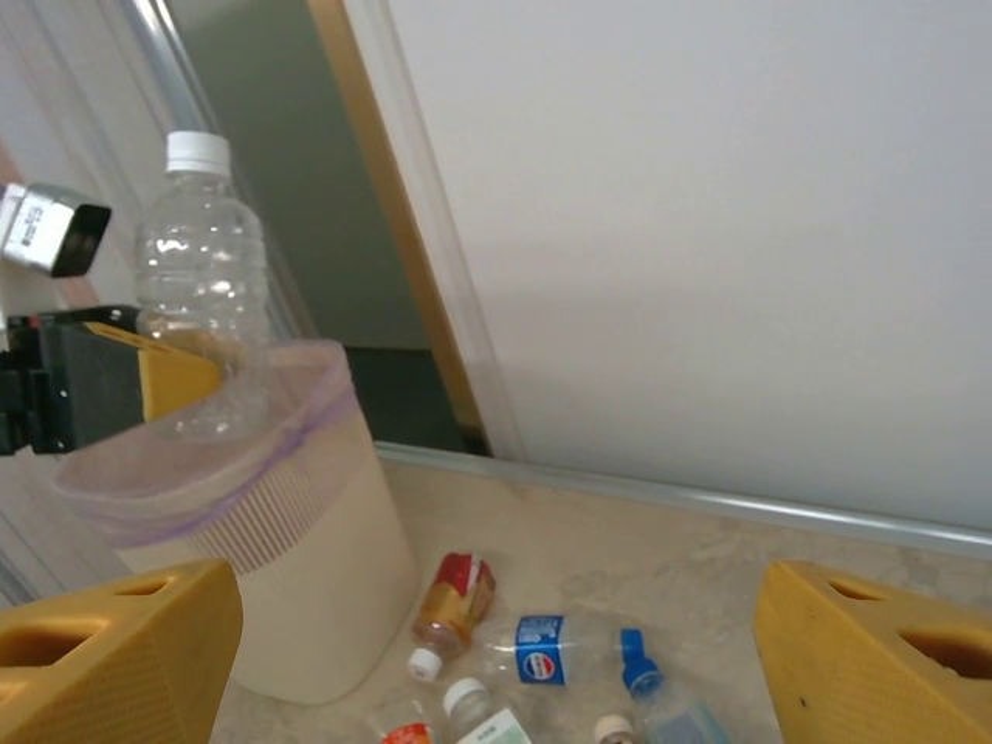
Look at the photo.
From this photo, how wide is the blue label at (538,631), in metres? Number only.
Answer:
0.039
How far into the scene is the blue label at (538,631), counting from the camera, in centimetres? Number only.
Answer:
56.2
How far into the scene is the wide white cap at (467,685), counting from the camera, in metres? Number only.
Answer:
0.551
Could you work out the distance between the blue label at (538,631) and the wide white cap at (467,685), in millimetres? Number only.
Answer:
80
